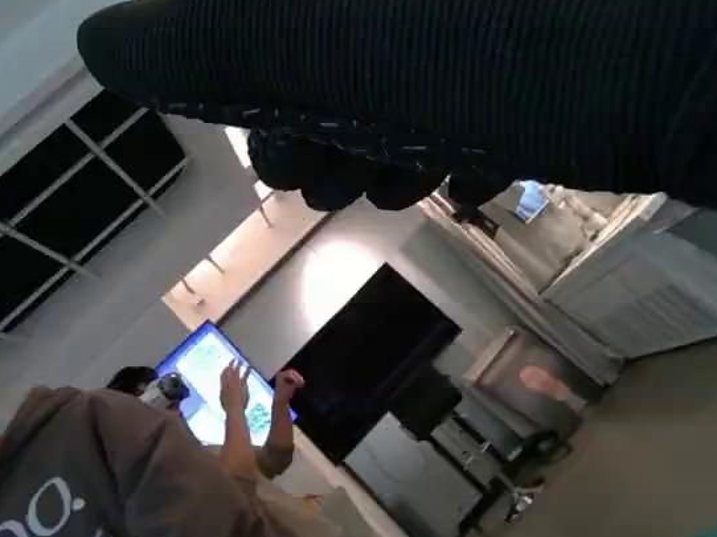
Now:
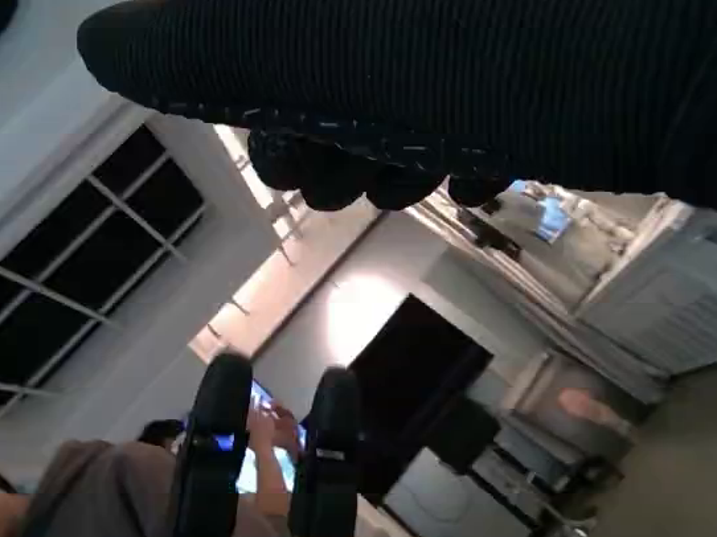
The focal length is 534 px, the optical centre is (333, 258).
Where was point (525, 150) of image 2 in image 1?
on the gripper
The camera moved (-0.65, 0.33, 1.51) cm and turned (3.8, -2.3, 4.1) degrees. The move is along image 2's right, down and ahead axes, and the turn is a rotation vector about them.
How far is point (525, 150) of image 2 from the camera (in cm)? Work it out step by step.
In image 1: it moves with the camera, so can't triangulate
Depth ≈ 6.1 cm
